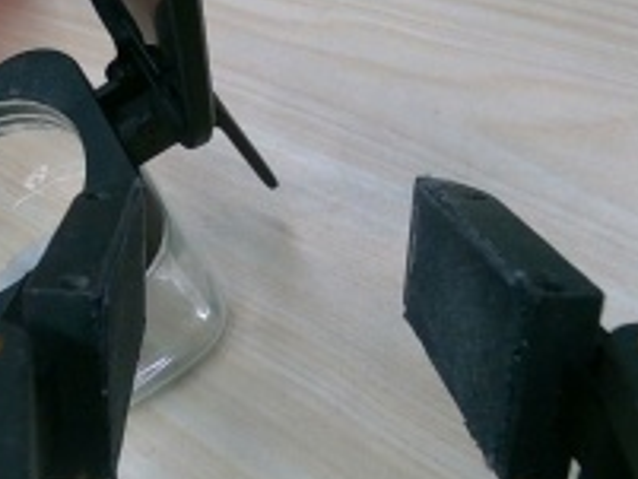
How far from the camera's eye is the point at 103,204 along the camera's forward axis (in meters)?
0.091

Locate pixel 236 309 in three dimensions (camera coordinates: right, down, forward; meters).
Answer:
(-0.027, 0.022, 0.224)

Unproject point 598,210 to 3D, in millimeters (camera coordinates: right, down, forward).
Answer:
(83, -9, 222)

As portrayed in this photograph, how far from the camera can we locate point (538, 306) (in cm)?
7.5

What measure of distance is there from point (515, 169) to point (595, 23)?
65mm

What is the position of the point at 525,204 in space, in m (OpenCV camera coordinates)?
(0.063, -0.011, 0.226)

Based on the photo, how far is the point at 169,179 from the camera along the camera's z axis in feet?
0.817

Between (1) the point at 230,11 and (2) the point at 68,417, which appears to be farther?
(1) the point at 230,11

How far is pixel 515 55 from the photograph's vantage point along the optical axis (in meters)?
0.250

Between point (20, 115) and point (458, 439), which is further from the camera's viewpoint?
point (458, 439)

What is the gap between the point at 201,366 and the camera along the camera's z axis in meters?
0.218

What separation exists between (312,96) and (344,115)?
1.5 centimetres

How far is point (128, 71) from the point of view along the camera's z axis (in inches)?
6.34

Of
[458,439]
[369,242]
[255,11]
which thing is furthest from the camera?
[255,11]

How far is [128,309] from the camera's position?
8.3 cm

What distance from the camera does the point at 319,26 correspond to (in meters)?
0.270

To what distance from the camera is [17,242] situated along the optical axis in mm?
246

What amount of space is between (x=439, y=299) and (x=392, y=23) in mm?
191

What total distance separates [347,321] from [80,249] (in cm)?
14.5

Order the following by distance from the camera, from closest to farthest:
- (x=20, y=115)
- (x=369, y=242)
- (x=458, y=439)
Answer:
(x=20, y=115) → (x=458, y=439) → (x=369, y=242)

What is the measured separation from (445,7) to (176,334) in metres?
0.157

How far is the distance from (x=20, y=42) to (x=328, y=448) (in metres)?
0.220
